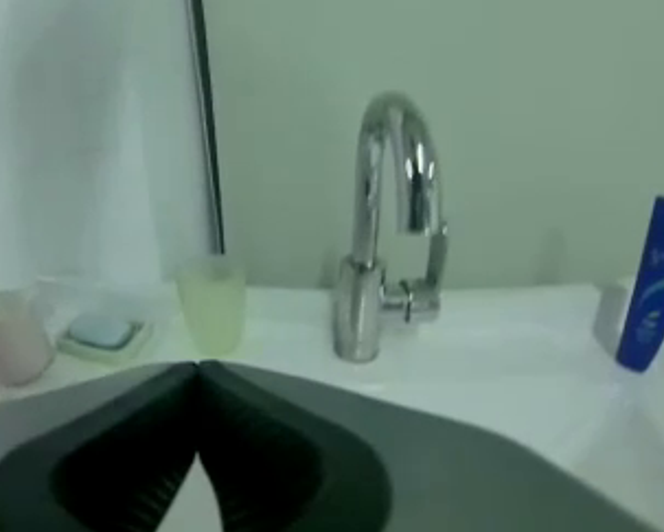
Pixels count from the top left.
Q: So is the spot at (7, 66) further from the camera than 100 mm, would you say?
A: Yes.
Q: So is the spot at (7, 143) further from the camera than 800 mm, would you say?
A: No.
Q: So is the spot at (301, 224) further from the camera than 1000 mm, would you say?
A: No.
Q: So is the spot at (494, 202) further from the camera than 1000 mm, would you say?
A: No.
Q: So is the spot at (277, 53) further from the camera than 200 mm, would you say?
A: Yes.
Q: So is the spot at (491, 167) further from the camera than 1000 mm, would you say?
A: No.
